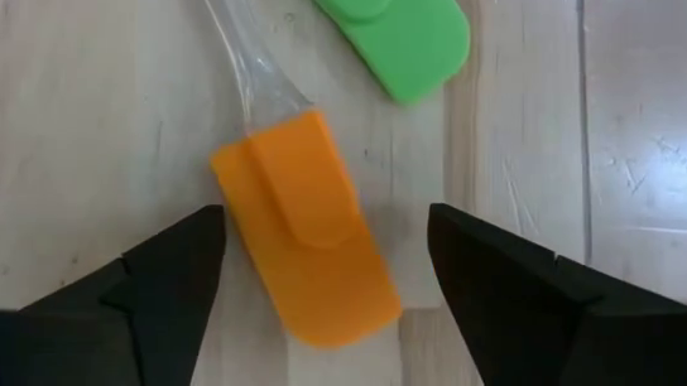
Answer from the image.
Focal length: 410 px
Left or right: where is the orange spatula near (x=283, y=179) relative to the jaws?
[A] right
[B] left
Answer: [B]
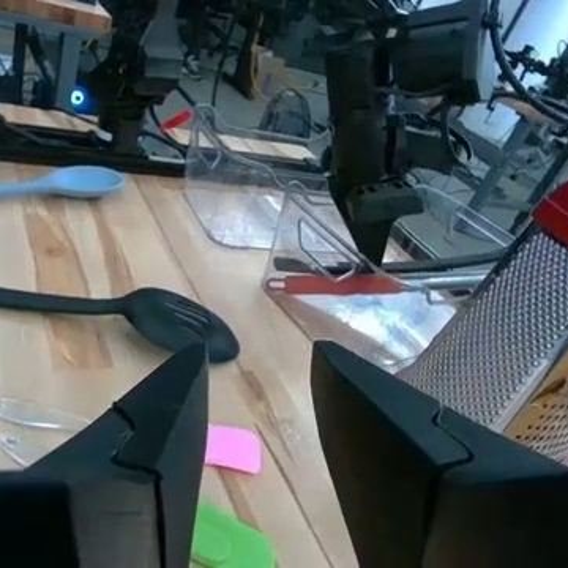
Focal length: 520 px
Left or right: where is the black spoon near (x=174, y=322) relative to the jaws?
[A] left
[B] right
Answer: [A]
